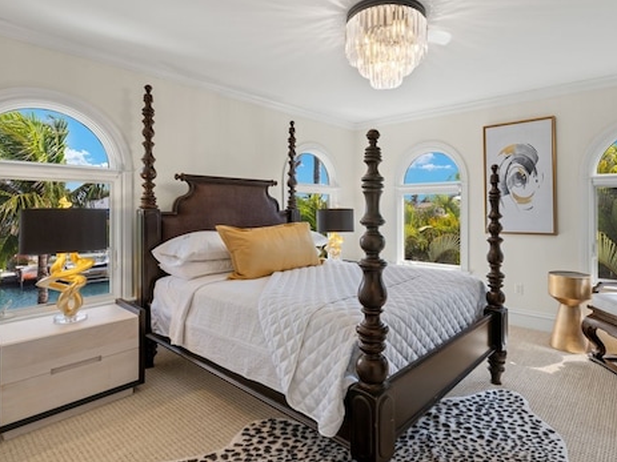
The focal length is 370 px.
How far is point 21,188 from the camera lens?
9.65 feet

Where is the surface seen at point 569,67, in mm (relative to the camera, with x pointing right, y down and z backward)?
(2359, -1479, -3021)

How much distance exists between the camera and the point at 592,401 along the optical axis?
237 cm

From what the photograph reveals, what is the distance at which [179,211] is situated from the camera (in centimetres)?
347

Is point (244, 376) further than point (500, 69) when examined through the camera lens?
No

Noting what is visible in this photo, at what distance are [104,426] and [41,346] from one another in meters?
0.61

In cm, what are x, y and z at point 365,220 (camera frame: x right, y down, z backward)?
(26, -5, -159)

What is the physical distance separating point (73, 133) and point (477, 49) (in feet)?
10.8

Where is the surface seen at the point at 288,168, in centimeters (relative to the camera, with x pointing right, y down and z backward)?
(-22, -77, -454)

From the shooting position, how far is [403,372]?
1.78m

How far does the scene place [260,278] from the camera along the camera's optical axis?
9.50ft

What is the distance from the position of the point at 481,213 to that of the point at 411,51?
2627 mm

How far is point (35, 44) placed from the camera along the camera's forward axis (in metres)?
2.86

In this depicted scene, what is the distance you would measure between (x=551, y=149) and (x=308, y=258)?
9.16 feet

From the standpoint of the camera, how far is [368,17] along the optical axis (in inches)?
82.8

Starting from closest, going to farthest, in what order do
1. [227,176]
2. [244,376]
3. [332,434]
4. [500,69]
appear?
[332,434] → [244,376] → [500,69] → [227,176]

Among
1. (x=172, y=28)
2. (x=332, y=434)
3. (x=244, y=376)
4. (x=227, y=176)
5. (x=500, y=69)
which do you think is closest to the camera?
(x=332, y=434)

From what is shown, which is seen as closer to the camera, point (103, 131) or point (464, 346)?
point (464, 346)

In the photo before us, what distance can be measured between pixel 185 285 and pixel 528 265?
3.46m

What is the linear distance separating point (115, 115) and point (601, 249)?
4746mm

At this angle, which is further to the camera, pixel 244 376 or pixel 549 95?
pixel 549 95

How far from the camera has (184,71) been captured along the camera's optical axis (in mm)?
3473

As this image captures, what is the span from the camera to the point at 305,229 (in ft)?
11.4
